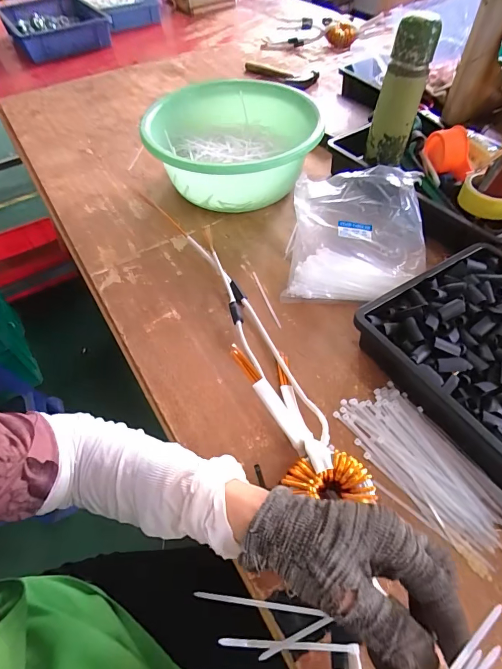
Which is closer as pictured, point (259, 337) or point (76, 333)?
point (259, 337)

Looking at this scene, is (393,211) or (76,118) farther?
(76,118)

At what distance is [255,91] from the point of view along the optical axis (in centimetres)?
71.8

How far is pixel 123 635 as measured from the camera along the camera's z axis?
1.260 feet

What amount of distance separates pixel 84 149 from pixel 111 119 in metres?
0.128

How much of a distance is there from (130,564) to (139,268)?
42.8 centimetres

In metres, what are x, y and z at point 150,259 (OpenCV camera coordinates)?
(-0.168, -0.124, 0.624)

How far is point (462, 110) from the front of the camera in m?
0.823

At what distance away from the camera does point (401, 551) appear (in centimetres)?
21.7

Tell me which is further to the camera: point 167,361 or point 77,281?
point 77,281

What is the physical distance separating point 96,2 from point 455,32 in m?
1.172

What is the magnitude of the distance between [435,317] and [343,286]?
0.135 metres

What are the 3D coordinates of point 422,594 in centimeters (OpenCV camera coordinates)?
(9.8, 14.8, 21.3)

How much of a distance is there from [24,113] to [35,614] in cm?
104.2

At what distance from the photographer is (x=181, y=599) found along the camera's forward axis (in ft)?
1.578

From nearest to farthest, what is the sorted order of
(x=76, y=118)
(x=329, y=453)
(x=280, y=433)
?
1. (x=329, y=453)
2. (x=280, y=433)
3. (x=76, y=118)

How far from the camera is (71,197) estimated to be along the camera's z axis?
733mm

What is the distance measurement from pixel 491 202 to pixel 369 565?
0.588 metres

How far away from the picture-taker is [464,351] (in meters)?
0.434

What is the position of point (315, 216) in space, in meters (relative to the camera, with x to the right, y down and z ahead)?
(0.100, -0.184, 0.582)

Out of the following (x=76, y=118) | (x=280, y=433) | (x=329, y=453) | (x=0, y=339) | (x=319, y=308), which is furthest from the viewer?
(x=0, y=339)

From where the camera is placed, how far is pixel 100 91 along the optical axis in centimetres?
100.8

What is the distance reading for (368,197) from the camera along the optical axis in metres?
0.577
